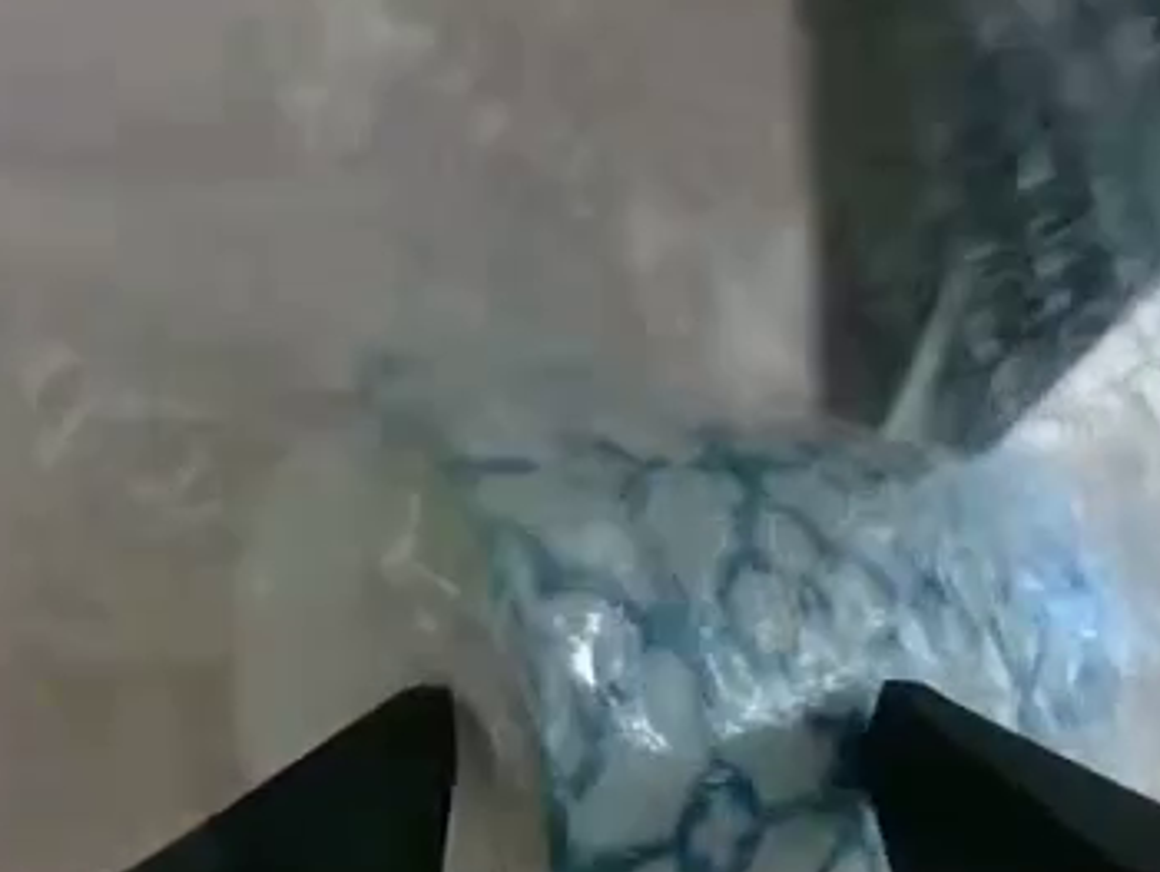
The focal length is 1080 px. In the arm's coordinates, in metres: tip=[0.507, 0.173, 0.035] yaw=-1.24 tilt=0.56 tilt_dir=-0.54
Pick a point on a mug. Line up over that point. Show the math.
Mug: at (677, 797)
Where the gripper would land: (697, 747)
Error right in the image ≈ -0.010 m
Error up in the image ≈ -0.002 m
Image right, in the arm's axes = (cos(yaw), sin(yaw)) = (cos(-1.24), sin(-1.24)) = (0.325, -0.946)
Image up, in the arm's axes = (-sin(yaw), cos(yaw)) = (0.946, 0.325)
Move = error right * image right + error up * image up = -0.010 * (0.325, -0.946) + (-0.002) * (0.946, 0.325) = (-0.005, 0.009) m
Goal = tip + move = (0.507, 0.173) + (-0.005, 0.009) = (0.502, 0.182) m
Distance to move = sqrt((-0.005)^2 + 0.009^2) = 0.010 m
Lined up before the move (within 0.02 m)? 0.010 < 0.02, so yes
